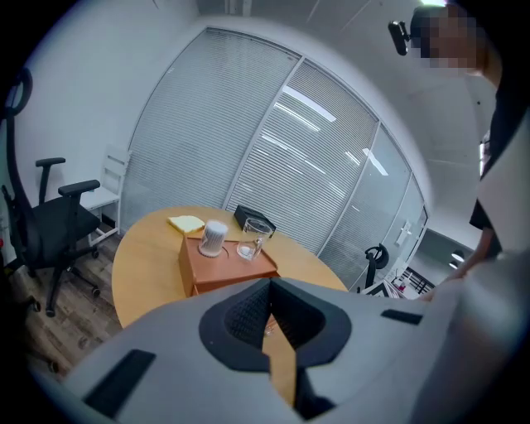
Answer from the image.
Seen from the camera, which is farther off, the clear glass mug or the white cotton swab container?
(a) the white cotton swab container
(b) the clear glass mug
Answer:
b
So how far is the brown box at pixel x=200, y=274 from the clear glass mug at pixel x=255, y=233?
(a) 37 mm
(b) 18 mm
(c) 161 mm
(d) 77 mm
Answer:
c
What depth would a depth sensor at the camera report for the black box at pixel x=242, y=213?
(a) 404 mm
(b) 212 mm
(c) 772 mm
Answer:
c
